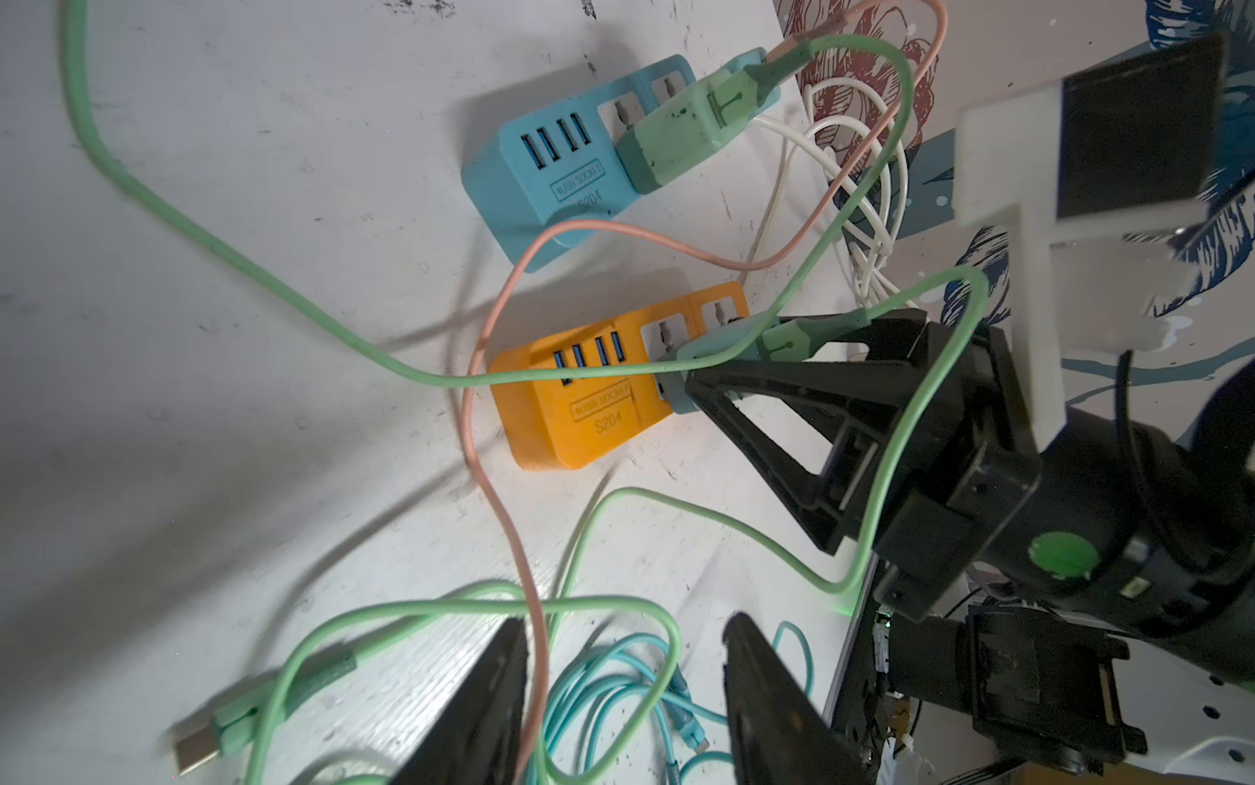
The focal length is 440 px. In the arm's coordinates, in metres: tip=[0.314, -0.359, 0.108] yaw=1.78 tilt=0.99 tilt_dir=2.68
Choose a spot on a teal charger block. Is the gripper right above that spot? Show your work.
Teal charger block: pixel (546, 175)
Where the gripper would land: (450, 580)
Offset right in the image ≈ 0.010 m
Offset up in the image ≈ 0.144 m
Image right, in the arm's axes = (cos(yaw), sin(yaw)) = (cos(1.78), sin(1.78)) = (-0.208, 0.978)
Image up, in the arm's axes = (-sin(yaw), cos(yaw)) = (-0.978, -0.208)
Move = offset right · image right + offset up · image up = 0.010 · (-0.208, 0.978) + 0.144 · (-0.978, -0.208) = (-0.143, -0.020) m
Target = tip + move = (0.314, -0.359) + (-0.143, -0.020) = (0.171, -0.379) m
Distance to move = √((-0.143)² + (-0.020)²) = 0.144 m
Lined up (within 0.02 m)? 0.144 ≥ 0.02, so no
